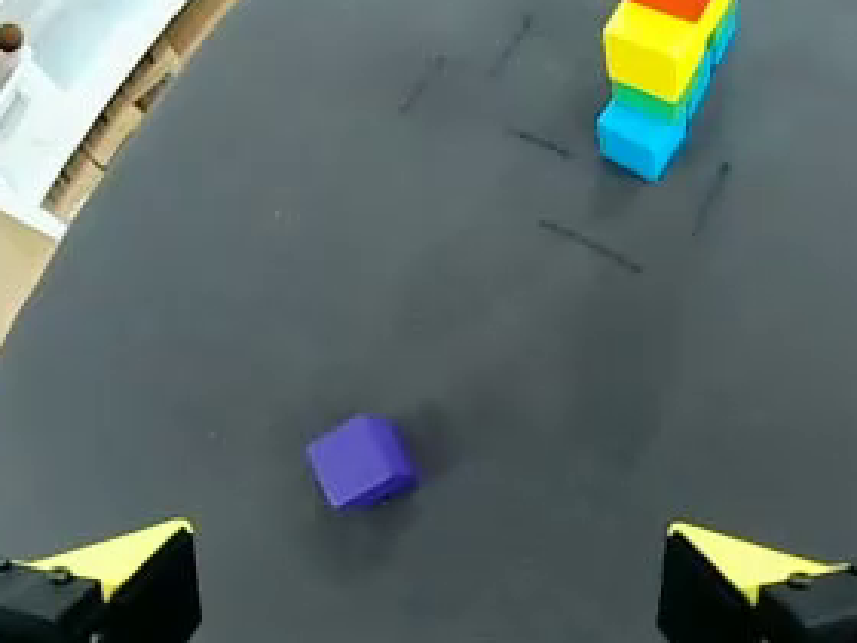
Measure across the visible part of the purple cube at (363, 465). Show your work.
Real size ≈ 3.7 cm
Edge pixels: (345, 420), (378, 503)
Size in the image = √((378 - 345)² + (503 - 420)²) = 89 px
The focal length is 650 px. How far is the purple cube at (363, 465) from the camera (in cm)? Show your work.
Depth = focal length × real size / size in the image = 650 × 3.7 / 89 = 27.0 cm
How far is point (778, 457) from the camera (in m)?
0.23
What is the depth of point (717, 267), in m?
0.26
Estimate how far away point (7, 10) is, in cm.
145.6
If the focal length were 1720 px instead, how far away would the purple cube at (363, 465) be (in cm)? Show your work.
Depth = focal length × real size / size in the image = 1720 × 3.7 / 89 = 71.5 cm
